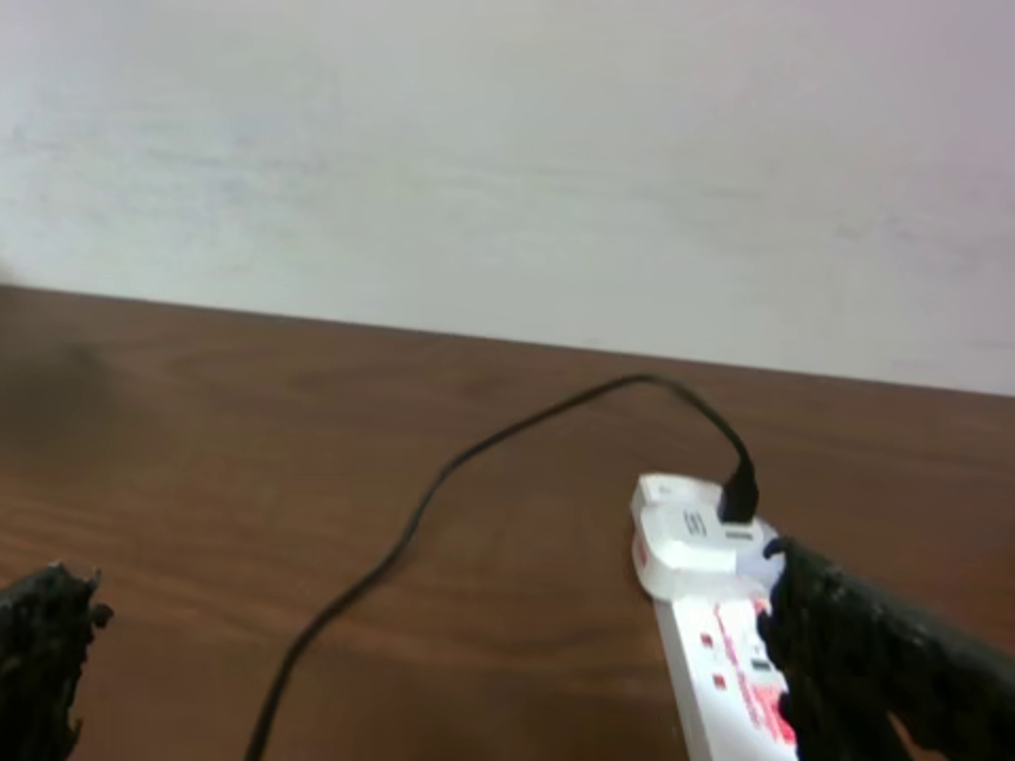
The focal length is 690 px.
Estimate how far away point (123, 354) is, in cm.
58.5
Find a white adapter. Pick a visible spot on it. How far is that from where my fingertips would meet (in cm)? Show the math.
Where the fingertips would meet: at (410, 629), depth ≈ 9.5 cm
White adapter: at (698, 552), depth ≈ 34.0 cm
Forward = object depth − fingertip depth = 34.0 − 9.5 = 24.5 cm
Right of the fingertips ≈ 14.3 cm
Down from the fingertips ≈ 5.3 cm
Straight-line distance = √(forward² + right² + down²) = √(24.5² + 14.3² + 5.3²) = 28.9 cm
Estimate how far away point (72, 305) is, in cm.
66.0
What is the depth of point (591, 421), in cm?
52.5
